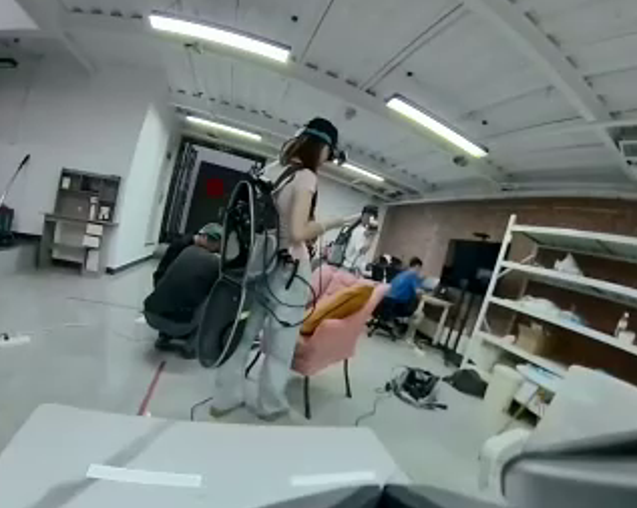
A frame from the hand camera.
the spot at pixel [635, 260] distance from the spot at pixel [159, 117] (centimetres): 628
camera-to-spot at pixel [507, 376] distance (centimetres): 221
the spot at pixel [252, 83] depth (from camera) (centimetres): 404
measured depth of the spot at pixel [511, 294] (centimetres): 325
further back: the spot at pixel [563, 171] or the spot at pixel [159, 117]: spot at pixel [159, 117]
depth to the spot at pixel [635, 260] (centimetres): 198
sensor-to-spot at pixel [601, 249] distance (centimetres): 226
